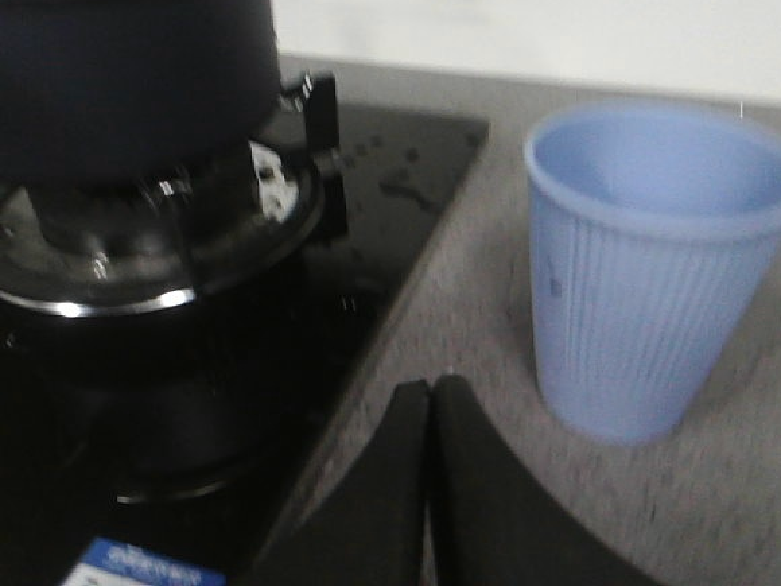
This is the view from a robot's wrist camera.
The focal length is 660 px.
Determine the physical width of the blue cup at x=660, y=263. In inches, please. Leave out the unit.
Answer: 3.0
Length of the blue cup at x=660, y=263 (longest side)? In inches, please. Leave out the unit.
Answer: 4.6
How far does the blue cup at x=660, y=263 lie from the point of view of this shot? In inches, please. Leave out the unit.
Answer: 7.2
